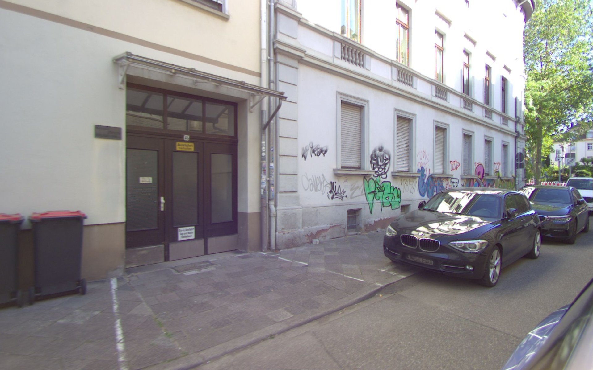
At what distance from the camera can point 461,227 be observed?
4777 millimetres

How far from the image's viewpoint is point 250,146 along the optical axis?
6.41 meters

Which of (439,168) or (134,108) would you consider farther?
(439,168)

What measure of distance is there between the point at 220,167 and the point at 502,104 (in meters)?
16.8

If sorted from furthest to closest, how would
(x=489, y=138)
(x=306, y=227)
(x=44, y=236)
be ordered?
(x=489, y=138) > (x=306, y=227) > (x=44, y=236)

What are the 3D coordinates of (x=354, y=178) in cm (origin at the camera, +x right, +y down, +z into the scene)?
(174, -7, 862)

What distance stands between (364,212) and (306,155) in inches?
104

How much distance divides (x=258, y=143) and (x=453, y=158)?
9725 millimetres

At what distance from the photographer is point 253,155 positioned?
21.2 feet

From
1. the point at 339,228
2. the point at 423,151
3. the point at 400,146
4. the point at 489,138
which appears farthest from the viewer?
the point at 489,138

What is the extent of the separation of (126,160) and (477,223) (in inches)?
231

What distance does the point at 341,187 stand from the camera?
824 cm

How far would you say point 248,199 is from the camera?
6.38 metres

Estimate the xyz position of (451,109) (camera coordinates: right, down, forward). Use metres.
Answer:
(6.54, -2.84, 12.63)

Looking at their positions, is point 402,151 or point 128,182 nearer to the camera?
point 128,182

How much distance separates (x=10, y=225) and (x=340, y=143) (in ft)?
21.9

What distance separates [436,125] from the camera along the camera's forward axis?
11.8 m

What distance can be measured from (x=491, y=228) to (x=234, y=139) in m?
4.92

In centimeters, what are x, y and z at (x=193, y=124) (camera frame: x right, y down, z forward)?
(-280, -156, 871)

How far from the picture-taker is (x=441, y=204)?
611cm

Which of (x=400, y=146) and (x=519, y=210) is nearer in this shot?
(x=519, y=210)

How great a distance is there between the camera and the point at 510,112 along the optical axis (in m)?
17.9

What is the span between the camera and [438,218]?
523cm
